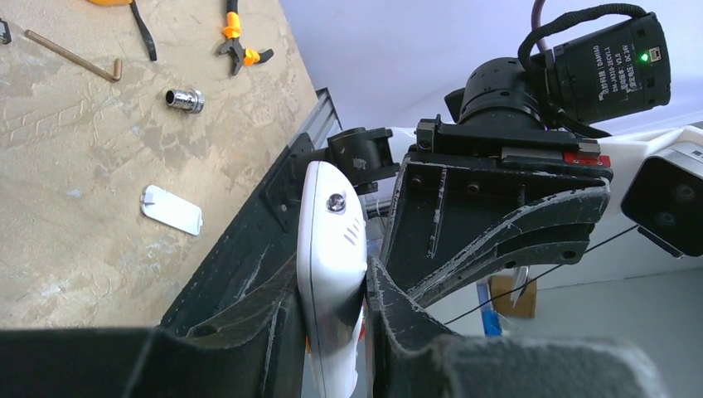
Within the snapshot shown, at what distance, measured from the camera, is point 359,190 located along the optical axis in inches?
18.58

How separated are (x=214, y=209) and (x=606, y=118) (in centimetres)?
33.2

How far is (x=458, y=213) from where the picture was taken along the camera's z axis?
0.182 meters

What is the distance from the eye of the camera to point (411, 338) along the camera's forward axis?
0.076m

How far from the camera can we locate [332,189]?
0.356 ft

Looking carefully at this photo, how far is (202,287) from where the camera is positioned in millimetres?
320

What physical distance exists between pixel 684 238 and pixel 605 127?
72.2cm

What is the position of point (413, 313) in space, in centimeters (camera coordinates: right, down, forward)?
(1.5, 3.0, 9.5)

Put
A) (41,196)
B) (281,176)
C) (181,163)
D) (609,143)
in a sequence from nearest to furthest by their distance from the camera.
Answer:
(609,143) → (41,196) → (181,163) → (281,176)

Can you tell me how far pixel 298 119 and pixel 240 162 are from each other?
0.682 feet

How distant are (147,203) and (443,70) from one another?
60.9 cm

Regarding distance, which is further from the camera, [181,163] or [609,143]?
[181,163]

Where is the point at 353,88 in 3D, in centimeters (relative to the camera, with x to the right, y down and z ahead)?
(-0.7, -24.0, 75.1)

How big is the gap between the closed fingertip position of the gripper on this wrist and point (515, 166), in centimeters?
10.1

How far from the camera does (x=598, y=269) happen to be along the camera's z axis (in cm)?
290.4

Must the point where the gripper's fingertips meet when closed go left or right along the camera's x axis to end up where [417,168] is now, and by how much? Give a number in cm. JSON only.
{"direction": "right", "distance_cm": 4.0}

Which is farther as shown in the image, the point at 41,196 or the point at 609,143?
the point at 41,196

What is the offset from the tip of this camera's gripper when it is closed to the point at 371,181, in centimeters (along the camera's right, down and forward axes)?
(2.7, -5.1, 31.8)

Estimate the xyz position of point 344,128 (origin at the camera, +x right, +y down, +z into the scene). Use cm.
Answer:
(-2.9, -16.8, 81.0)

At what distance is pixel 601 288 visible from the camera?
2.905m

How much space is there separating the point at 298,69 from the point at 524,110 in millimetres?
513

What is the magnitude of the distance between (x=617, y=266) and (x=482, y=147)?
11.175 feet

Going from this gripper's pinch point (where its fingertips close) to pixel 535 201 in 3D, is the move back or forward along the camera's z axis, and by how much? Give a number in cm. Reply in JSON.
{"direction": "forward", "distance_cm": 2.0}

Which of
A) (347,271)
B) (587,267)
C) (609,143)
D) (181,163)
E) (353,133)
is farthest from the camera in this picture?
(587,267)

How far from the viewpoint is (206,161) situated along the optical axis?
0.359 m

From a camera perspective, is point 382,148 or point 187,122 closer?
point 187,122

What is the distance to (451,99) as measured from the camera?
26.5cm
